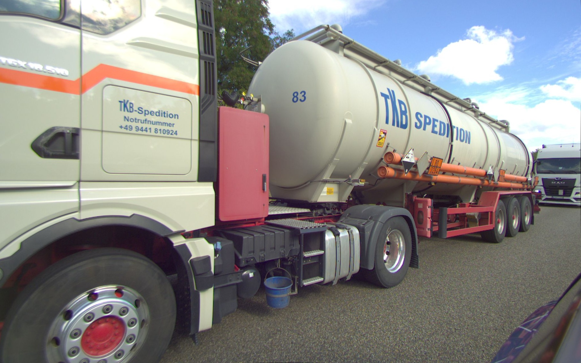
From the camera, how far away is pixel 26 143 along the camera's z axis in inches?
67.3

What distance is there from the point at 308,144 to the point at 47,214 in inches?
109

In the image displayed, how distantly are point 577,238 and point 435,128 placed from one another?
593 cm

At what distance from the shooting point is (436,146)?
553 cm

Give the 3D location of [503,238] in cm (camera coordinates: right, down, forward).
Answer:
(524, 141, 727)

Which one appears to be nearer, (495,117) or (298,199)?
(298,199)

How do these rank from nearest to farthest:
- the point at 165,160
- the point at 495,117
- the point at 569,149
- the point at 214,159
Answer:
the point at 165,160 < the point at 214,159 < the point at 495,117 < the point at 569,149

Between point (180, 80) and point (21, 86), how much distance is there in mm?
935

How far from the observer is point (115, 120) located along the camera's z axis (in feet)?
6.58

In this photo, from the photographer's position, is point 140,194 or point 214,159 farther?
point 214,159

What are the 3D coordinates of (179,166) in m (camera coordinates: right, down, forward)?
(-0.81, -0.08, 2.29)

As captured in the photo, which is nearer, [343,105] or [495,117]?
[343,105]

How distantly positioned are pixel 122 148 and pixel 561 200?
78.9 ft

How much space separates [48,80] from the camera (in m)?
1.77

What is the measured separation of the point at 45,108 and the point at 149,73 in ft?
2.18

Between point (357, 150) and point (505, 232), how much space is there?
563 cm

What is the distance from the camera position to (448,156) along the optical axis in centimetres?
593

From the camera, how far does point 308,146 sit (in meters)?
3.87

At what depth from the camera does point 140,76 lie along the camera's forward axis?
2.10m

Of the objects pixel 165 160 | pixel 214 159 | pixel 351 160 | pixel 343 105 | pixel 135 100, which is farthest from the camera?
pixel 351 160

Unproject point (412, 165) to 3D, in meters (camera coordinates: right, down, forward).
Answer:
(1.88, -0.17, 4.50)

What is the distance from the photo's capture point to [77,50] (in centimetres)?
188

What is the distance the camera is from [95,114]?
1.93m
